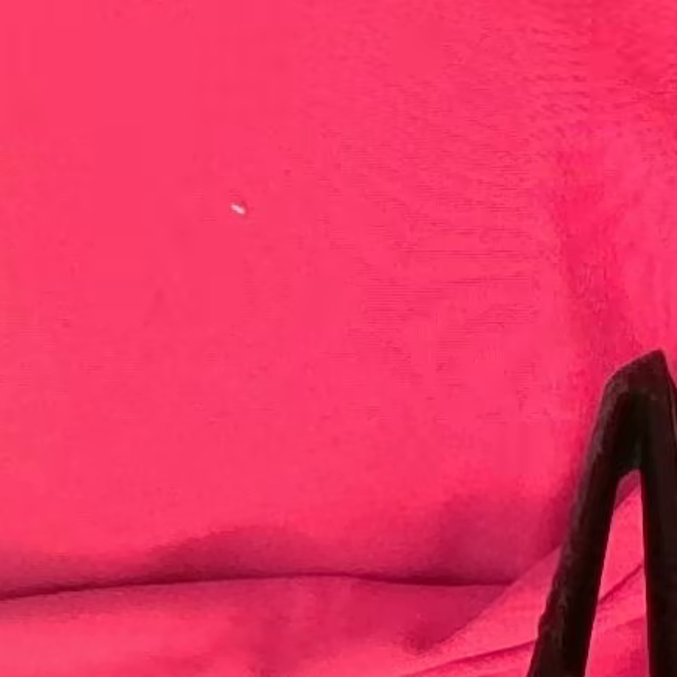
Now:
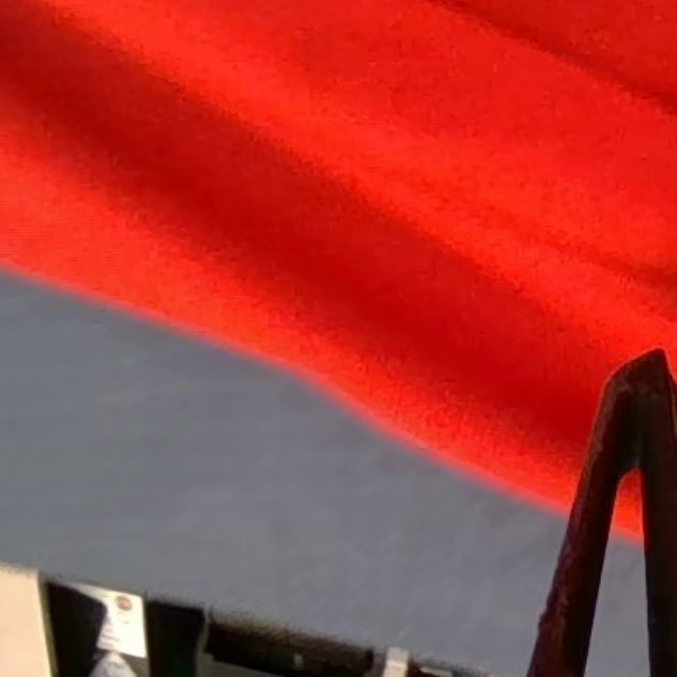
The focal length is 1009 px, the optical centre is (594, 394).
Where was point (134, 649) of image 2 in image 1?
out of view
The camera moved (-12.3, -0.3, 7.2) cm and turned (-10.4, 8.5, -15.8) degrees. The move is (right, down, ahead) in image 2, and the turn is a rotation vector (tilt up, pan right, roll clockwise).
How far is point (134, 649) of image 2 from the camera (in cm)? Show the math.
Same point in image 1: out of view, so can't triangulate
Depth ≈ 74.3 cm
